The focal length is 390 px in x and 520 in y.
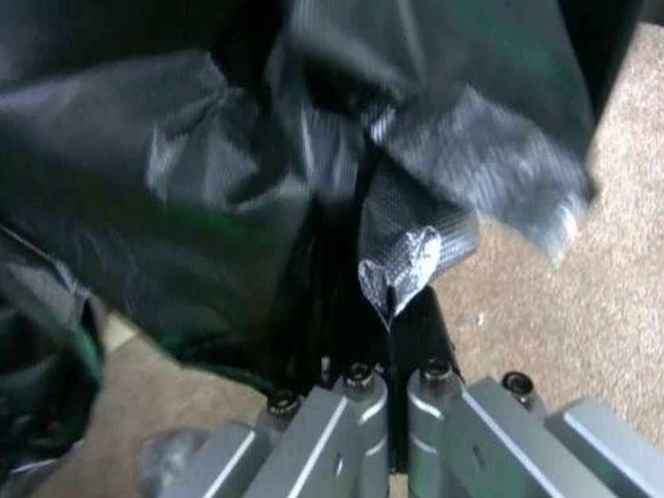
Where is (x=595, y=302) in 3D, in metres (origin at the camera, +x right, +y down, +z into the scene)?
(0.259, 0.040, 0.369)

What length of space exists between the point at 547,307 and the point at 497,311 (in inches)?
1.96

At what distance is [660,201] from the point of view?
0.408m

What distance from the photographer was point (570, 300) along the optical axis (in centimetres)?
37.1

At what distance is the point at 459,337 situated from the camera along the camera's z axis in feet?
1.176

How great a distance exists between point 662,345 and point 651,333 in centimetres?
1.1

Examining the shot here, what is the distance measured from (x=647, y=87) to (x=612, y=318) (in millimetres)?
262

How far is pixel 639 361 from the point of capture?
0.347 meters

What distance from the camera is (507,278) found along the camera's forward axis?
0.380 metres

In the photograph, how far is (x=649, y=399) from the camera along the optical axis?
0.335m

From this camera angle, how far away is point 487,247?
0.392m

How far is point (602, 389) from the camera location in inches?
13.35

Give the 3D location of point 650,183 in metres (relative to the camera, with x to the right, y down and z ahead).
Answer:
(0.358, -0.055, 0.417)

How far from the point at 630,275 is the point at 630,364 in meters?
0.072

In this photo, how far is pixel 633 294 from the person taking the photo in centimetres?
37.1

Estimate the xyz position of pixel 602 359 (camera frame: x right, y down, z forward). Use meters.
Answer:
(0.252, 0.077, 0.349)
